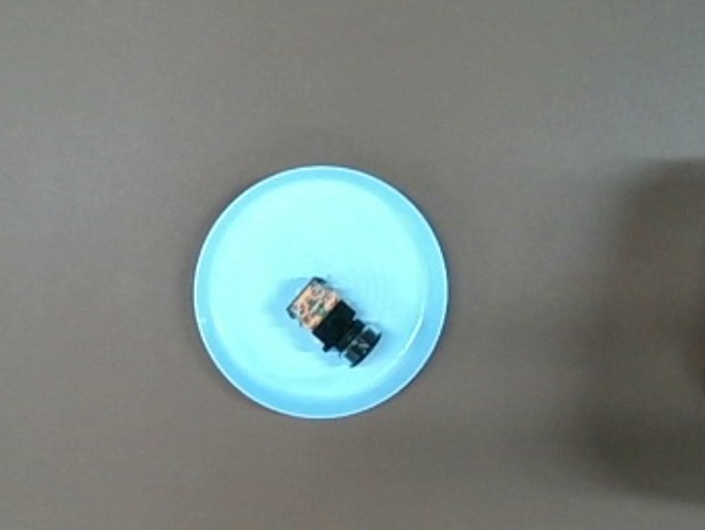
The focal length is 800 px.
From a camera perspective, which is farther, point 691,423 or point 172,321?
point 691,423

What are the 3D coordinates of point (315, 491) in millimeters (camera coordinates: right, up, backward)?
(-29, -177, -615)

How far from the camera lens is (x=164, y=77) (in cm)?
59.3

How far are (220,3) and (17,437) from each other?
1.192 feet

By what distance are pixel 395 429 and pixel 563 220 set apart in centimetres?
20.0

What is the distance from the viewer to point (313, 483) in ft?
2.018

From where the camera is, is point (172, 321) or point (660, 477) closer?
point (172, 321)

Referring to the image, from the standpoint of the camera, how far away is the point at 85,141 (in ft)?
1.929

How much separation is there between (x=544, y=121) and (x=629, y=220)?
98mm

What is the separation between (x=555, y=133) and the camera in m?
0.625

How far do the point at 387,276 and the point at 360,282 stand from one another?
20mm

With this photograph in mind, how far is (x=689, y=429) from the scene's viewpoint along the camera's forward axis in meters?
0.644

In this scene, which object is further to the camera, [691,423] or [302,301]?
[691,423]

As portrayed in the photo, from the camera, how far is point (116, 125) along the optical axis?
590 mm

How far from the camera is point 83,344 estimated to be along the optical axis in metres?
0.592

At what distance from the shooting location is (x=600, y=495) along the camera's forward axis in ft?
2.095

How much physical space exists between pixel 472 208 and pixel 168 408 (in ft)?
0.904

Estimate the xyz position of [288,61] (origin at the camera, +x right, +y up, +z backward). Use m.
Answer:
(-0.049, 0.149, -0.602)

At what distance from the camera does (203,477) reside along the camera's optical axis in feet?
1.988

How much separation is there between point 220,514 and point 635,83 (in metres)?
0.448

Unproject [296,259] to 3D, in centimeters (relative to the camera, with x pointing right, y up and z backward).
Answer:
(-4.3, 0.3, -60.1)
